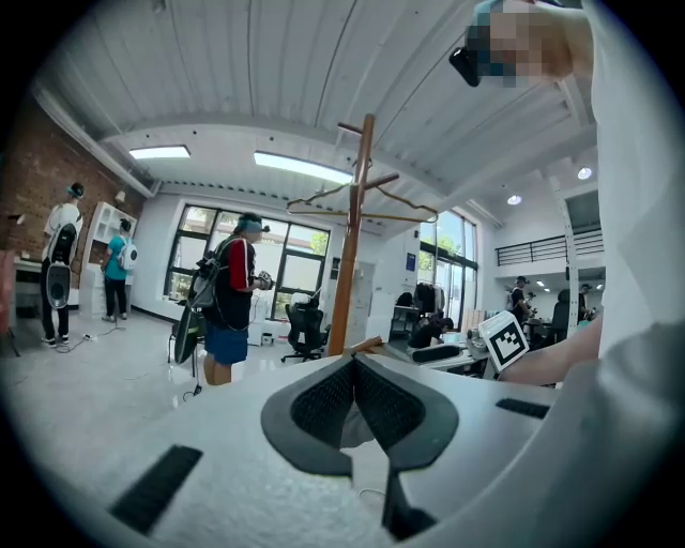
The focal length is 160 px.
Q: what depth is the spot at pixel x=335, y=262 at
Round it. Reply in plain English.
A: Roughly 3.0 meters.
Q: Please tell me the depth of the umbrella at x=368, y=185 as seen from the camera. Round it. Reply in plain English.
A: I'd need a view that shows the umbrella, and this one doesn't.
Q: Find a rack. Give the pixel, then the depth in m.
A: x=351, y=247, 0.3 meters
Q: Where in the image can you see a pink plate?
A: This image doesn't seem to have a pink plate in it.
